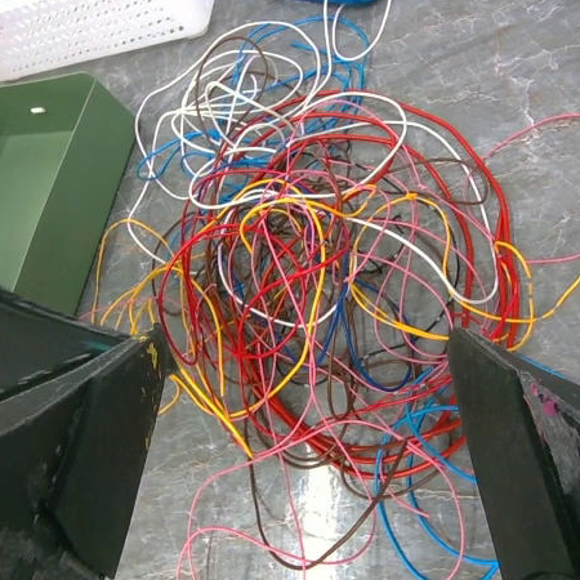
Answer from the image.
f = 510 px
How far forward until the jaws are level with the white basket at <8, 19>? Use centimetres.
34.9 centimetres
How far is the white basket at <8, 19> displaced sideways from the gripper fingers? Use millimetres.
left by 249 millimetres
